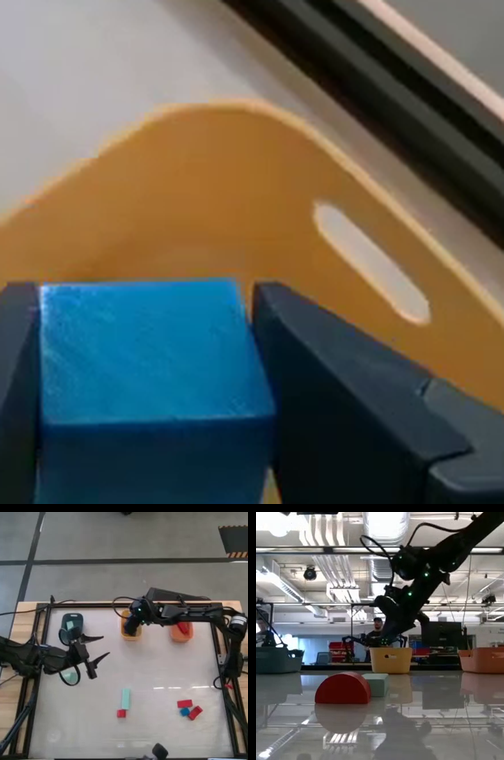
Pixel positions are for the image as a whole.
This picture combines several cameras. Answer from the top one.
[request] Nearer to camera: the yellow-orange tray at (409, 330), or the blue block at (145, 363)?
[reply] The blue block
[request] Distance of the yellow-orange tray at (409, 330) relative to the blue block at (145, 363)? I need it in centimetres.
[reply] About 8.2cm
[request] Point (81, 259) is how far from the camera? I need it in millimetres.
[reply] About 166mm
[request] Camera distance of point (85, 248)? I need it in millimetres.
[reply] About 165mm
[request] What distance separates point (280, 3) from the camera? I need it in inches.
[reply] About 9.0in
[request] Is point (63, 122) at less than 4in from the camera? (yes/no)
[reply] No
